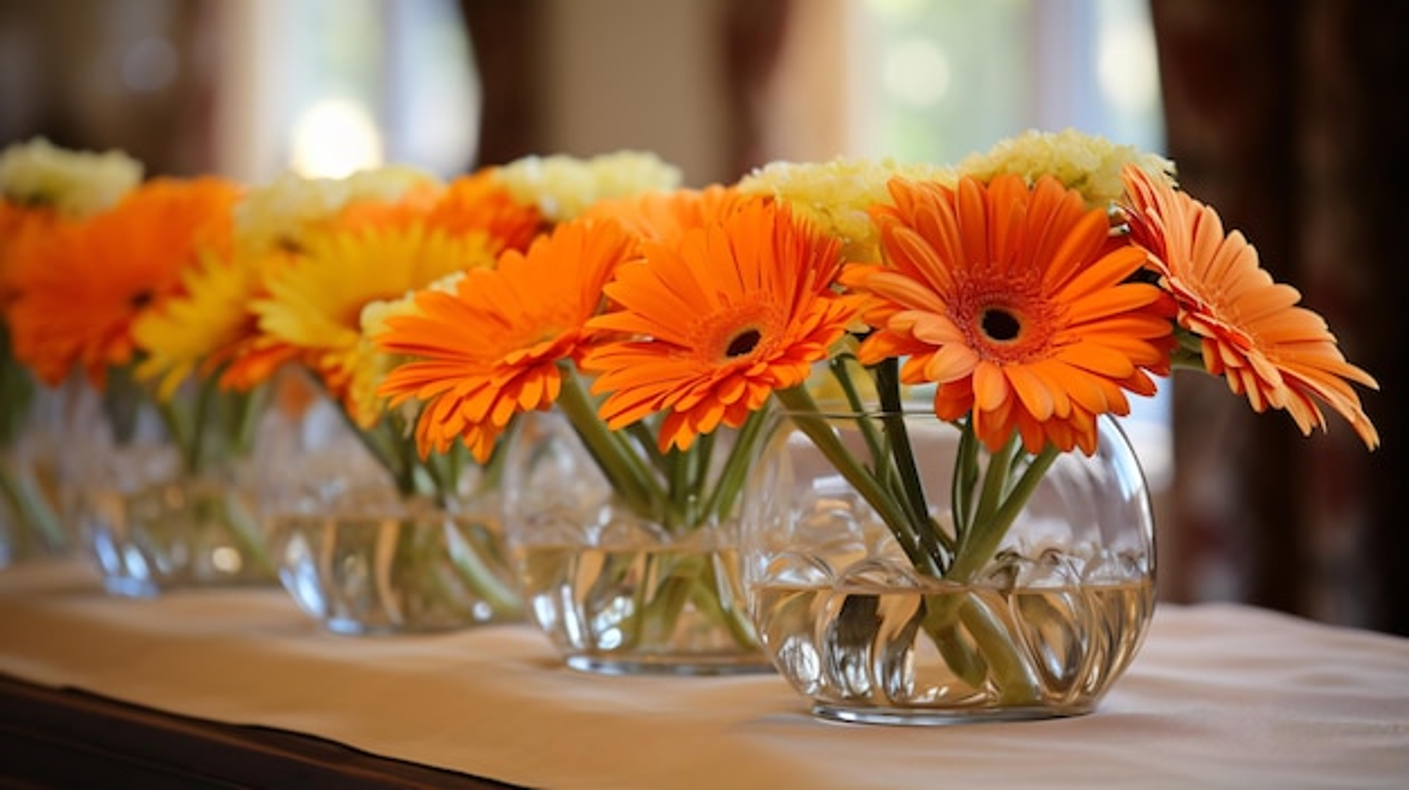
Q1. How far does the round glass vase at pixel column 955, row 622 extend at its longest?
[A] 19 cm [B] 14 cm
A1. B

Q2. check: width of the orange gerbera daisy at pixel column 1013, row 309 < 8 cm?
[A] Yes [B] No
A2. B

